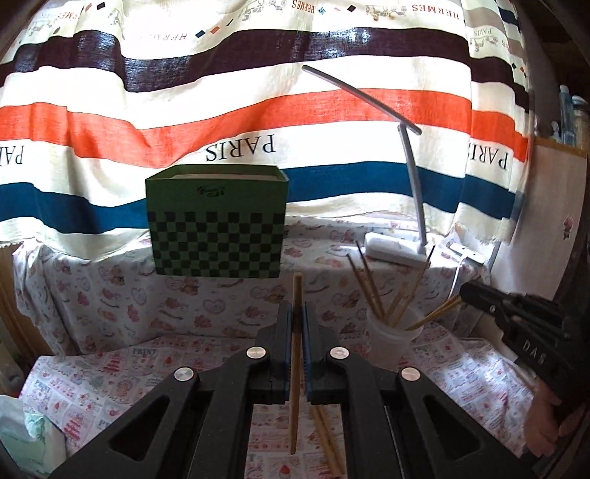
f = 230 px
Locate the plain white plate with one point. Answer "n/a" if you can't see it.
n/a

Let me know the depth of the point at x=330, y=313. No need to be exact. Answer in a sentence.
The point at x=330, y=313 has a depth from the camera of 0.38 m.

